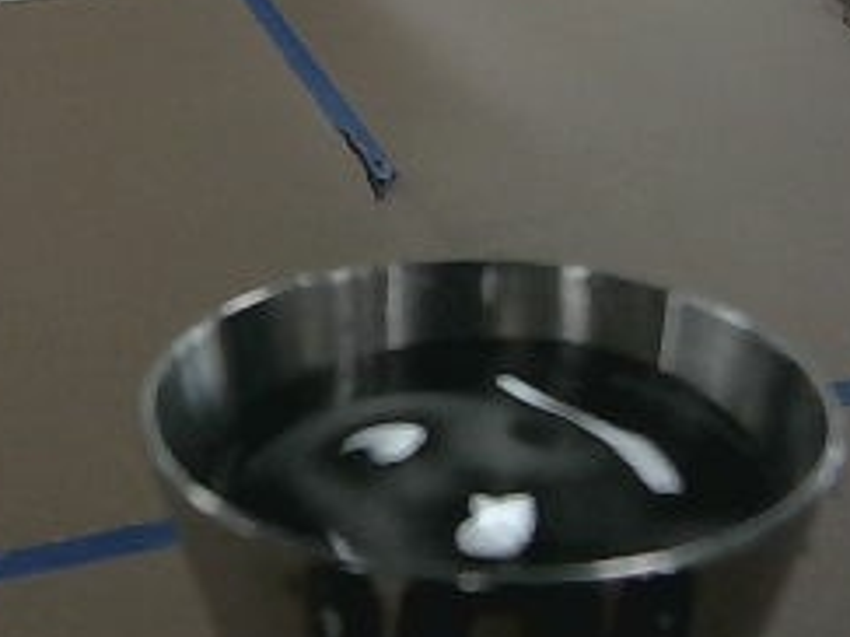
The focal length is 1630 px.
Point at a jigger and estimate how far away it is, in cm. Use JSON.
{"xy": [404, 603], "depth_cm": 16.2}
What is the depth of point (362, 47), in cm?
64.1
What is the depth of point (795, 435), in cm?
19.3
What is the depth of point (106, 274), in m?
0.478
